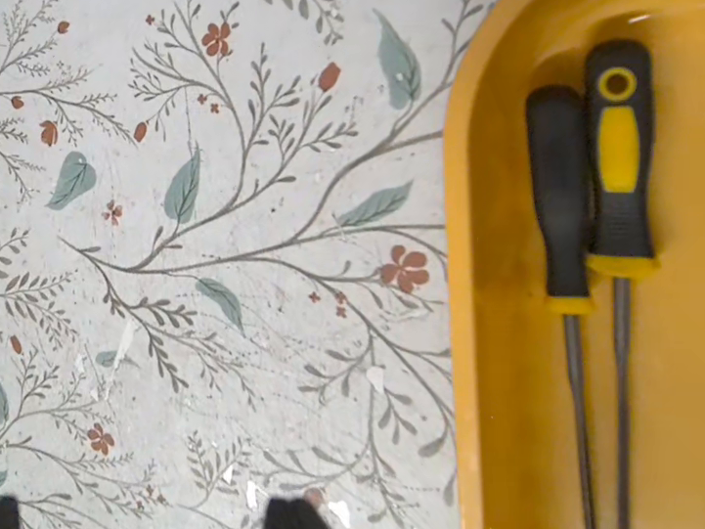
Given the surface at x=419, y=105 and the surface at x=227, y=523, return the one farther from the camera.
the surface at x=227, y=523

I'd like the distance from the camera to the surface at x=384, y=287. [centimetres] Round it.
about 26 cm

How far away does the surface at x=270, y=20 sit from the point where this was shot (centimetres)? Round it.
about 25 cm

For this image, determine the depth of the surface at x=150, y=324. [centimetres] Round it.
about 29 cm

